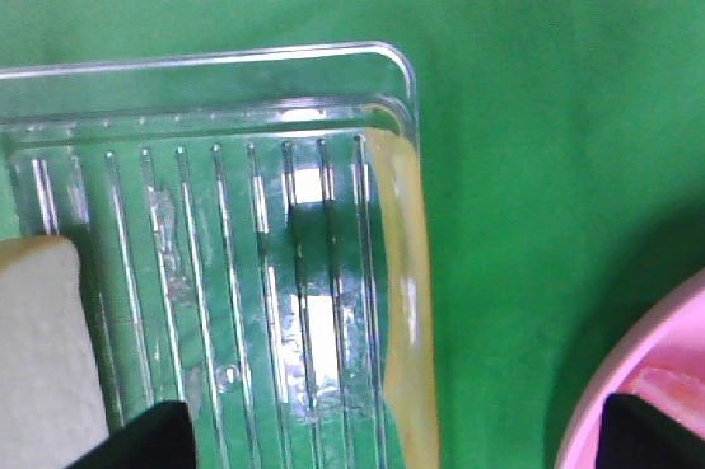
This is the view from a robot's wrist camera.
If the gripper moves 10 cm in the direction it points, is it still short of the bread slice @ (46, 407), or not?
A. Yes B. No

B

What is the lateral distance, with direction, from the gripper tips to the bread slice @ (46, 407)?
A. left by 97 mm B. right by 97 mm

A

